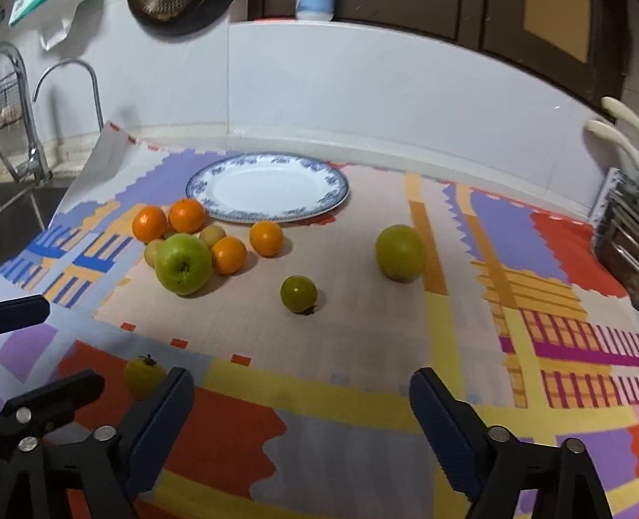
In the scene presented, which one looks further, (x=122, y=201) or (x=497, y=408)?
(x=122, y=201)

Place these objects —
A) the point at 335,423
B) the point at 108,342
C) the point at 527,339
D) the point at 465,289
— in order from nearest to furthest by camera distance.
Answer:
the point at 335,423 < the point at 108,342 < the point at 527,339 < the point at 465,289

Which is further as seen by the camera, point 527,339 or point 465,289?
point 465,289

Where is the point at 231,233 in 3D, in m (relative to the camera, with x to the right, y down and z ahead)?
(-0.093, -0.029, 0.314)

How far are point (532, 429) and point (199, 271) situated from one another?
28.9 centimetres

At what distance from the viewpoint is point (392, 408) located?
177 millimetres

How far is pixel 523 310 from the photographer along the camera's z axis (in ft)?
0.868

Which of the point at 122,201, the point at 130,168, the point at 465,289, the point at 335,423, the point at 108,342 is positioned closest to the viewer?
the point at 335,423

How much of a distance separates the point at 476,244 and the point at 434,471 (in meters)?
0.288

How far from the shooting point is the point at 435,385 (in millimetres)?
93

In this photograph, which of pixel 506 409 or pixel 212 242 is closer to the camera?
pixel 506 409

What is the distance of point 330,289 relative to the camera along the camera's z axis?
0.262 meters

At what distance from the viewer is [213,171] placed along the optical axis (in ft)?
1.394

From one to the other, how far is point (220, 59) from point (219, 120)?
115mm

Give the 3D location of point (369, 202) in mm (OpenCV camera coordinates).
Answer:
(68, -78, 403)

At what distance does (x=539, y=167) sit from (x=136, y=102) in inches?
29.99

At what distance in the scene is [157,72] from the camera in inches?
16.78

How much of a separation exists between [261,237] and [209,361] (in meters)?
0.125

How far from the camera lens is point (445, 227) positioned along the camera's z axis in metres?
0.376

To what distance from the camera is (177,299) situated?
0.235 meters

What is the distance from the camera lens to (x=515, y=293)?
28.4 cm

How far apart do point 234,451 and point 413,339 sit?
0.507ft

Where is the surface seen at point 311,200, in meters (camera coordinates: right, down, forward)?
(-0.009, -0.074, 0.377)
